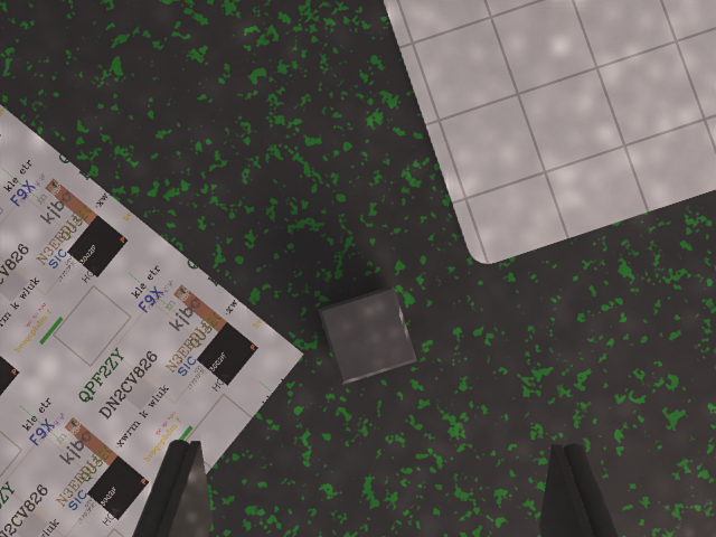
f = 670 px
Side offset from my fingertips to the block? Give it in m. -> left 0.003
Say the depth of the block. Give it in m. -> 0.267
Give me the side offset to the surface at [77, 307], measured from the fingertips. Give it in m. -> left 0.133
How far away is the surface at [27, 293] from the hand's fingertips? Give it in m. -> 0.222
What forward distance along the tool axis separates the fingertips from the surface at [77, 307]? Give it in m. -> 0.150
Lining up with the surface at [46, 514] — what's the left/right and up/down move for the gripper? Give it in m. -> left 0.144 / down 0.125
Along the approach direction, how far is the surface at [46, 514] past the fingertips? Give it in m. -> 0.105
